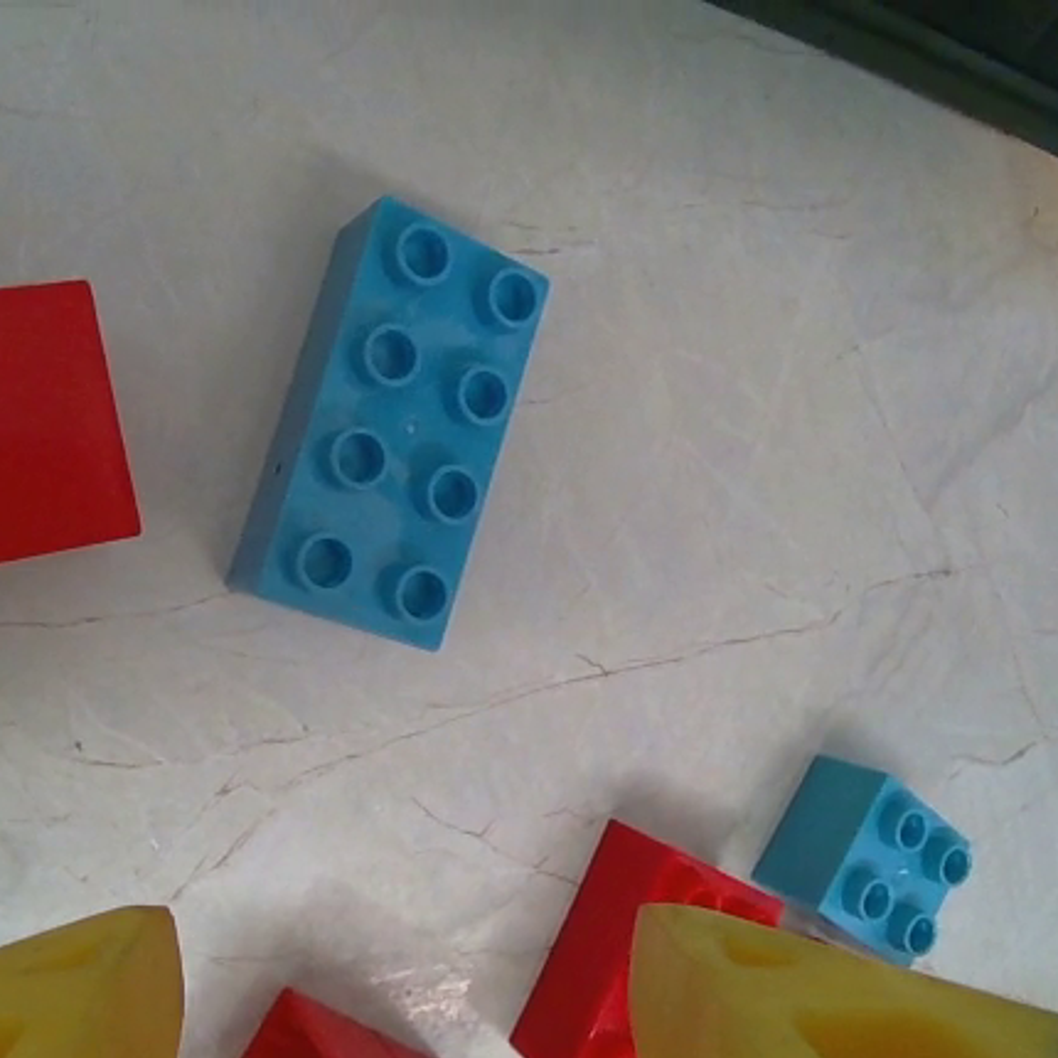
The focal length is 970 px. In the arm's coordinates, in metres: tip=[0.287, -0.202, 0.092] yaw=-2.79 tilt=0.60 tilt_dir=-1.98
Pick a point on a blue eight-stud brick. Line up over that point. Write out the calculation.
Blue eight-stud brick: at (392, 426)
Going straight down, the gripper lands at: (213, 796)
Offset right in the image ≈ 0.023 m
Offset up in the image ≈ 0.059 m
Image right, in the arm's axes = (cos(yaw), sin(yaw)) = (cos(-2.79), sin(-2.79)) = (-0.939, -0.344)
Image up, in the arm's axes = (-sin(yaw), cos(yaw)) = (0.344, -0.939)
Move = offset right · image right + offset up · image up = 0.023 · (-0.939, -0.344) + 0.059 · (0.344, -0.939) = (-0.001, -0.063) m
Goal = tip + move = (0.287, -0.202) + (-0.001, -0.063) = (0.286, -0.265) m
Length of the move = √((-0.001)² + (-0.063)²) = 0.063 m
Lined up before moving (within 0.02 m)? 0.063 ≥ 0.02, so no
